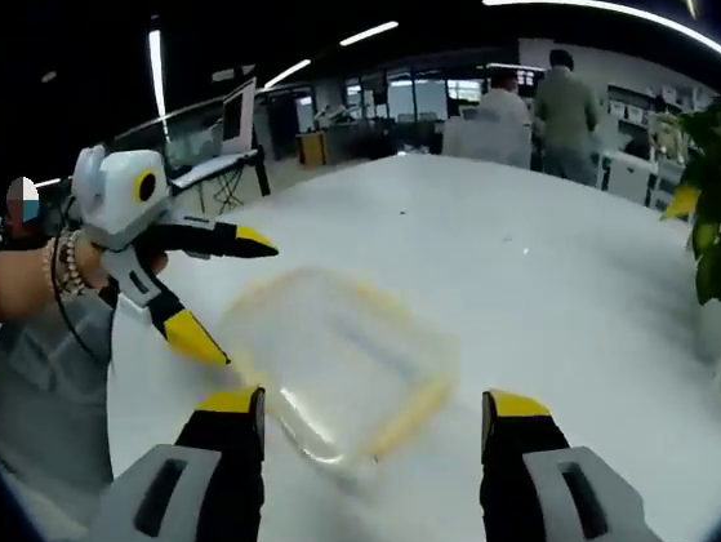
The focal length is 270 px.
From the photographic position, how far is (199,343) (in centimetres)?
15.4

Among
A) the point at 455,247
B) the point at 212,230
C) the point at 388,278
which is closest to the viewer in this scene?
the point at 212,230

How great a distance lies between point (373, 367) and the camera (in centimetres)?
23.4

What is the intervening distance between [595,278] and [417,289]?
26.0 centimetres

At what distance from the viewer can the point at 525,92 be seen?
6.953 feet

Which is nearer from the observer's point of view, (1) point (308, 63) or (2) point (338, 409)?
(2) point (338, 409)

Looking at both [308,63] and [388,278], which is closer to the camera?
[388,278]

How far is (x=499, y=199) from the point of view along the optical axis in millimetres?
543

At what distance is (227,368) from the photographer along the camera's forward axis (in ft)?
0.814

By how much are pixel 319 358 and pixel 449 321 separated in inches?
5.31

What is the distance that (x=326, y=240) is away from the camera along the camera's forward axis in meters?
0.462

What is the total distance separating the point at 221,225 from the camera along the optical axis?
23.8cm

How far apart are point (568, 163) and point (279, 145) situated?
558.0cm

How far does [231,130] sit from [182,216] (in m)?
0.815

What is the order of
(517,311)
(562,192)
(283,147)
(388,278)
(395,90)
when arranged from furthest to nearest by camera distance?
(283,147), (395,90), (562,192), (388,278), (517,311)

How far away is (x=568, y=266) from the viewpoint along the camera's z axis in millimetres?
306

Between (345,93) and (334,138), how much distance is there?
1.421 meters

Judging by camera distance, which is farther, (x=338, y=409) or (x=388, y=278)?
(x=388, y=278)

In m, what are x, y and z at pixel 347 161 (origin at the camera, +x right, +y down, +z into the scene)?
(-0.268, -2.201, 5.214)

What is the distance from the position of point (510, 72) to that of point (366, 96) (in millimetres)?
3921

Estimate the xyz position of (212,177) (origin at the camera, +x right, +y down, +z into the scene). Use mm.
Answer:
(-438, -275, 686)

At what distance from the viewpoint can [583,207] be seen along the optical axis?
48.0 centimetres

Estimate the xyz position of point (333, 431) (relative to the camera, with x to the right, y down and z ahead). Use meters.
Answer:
(-0.022, 0.123, 0.184)
